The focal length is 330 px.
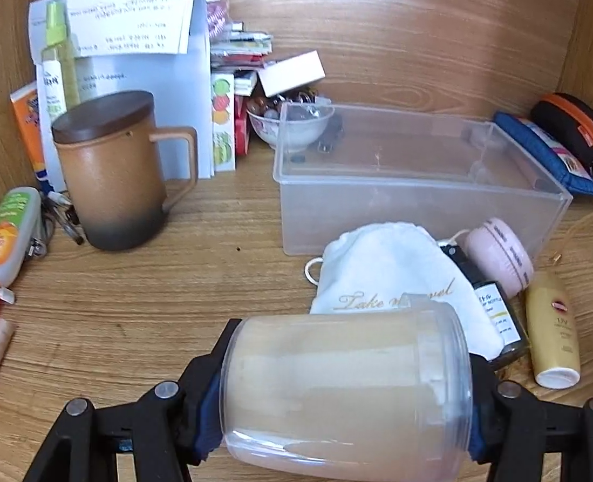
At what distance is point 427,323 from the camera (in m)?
0.086

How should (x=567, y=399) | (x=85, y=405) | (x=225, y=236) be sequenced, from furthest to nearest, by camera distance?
(x=225, y=236) > (x=567, y=399) > (x=85, y=405)

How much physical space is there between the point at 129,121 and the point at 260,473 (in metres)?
0.232

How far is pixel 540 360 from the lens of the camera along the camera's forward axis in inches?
6.55

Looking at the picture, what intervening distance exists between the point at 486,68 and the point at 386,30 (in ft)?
0.586

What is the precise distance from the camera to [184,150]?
336mm

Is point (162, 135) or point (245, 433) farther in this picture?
point (162, 135)

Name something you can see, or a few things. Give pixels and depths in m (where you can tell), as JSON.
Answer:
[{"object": "wooden desk", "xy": [135, 301], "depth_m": 0.225}, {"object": "round pink case", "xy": [499, 255], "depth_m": 0.197}, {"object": "clear rectangular plastic storage box", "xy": [415, 193]}, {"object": "cream-gold sunscreen bottle", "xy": [553, 328], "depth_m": 0.177}, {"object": "dark lid", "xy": [104, 116], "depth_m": 0.199}, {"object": "clear cylindrical plastic jar", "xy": [348, 390]}]

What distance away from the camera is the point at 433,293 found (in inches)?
7.14

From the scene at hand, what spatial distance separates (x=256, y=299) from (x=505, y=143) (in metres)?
0.317

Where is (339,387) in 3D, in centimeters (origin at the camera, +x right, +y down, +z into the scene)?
(1.0, 3.6, 7.6)

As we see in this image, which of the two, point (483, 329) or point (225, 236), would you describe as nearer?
point (483, 329)

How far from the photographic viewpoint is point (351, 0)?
346 millimetres

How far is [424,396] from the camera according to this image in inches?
2.72

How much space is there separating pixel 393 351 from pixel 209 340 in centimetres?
15.4

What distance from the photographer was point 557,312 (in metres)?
0.187

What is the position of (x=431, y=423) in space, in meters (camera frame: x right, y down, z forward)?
(0.031, 0.044, 0.066)

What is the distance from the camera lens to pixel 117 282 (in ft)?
0.777
